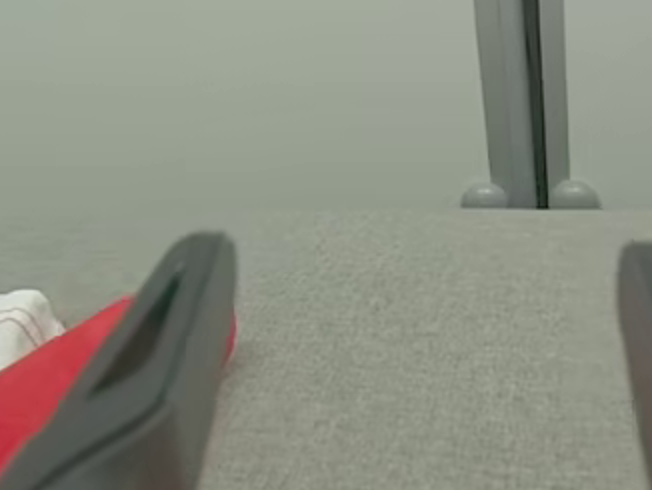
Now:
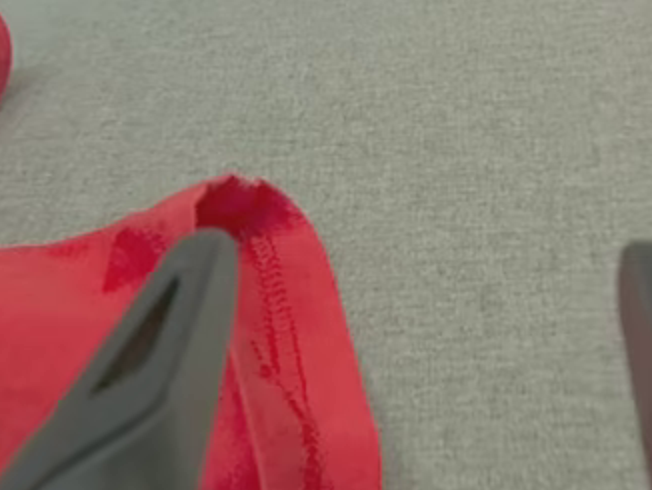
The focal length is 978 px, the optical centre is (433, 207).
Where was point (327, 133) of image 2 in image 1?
[540, 471]
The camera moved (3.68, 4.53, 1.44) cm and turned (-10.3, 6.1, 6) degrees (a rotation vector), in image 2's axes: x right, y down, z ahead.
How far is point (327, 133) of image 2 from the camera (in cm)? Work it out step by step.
Same point in image 1: (540, 471)
Lens distortion: small
Without the rotation = (540, 471) rotated by (10.3, -6.1, -6) degrees = (451, 282)
Disparity in y = 282 - 133 = 149 px
Pixels from centre = 282 - 207 = 75 px
Depth = (focal length * move down - pixels from centre * move ahead) / disparity = (978 * 4.53 - 75 * 1.44) / 149 = (4430.34 - 108) / 149 = 4322.34 / 149 = 29.0 cm
